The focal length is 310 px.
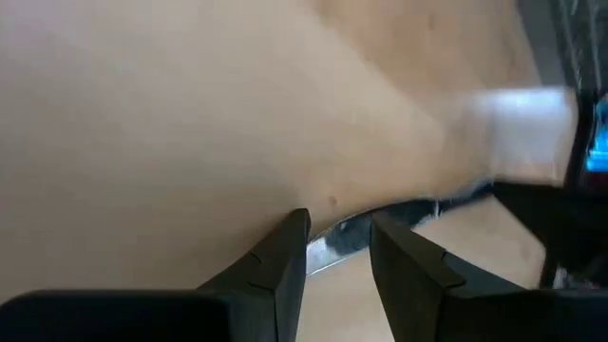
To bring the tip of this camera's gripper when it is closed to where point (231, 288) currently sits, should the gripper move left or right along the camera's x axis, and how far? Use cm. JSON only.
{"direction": "left", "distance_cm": 2.4}

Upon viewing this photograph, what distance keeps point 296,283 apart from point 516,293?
0.197 ft

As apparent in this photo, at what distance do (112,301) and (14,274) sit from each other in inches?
2.02

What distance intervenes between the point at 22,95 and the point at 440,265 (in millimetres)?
94

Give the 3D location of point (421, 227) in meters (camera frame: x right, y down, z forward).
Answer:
(0.063, 0.029, 0.167)

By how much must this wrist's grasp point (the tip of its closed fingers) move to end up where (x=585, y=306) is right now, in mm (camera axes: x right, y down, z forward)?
(22, -4, -74)

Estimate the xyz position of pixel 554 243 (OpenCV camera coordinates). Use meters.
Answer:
(0.173, 0.048, 0.212)

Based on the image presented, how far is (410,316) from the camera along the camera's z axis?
7.3cm

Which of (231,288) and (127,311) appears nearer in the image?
(127,311)

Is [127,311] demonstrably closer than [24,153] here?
Yes

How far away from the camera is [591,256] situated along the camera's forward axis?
0.20 m

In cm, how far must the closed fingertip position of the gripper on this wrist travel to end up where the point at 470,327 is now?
6.1

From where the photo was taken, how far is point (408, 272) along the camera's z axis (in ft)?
0.24

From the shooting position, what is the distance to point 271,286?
6.0cm

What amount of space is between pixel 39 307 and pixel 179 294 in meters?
0.02

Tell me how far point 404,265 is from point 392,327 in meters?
0.02

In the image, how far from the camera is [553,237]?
0.21m

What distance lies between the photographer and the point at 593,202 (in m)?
0.20

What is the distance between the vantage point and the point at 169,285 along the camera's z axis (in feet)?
0.28

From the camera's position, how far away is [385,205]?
0.14 meters

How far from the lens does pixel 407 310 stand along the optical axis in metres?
0.07

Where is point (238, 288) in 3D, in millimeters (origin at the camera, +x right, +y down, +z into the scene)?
(-13, 21, 58)
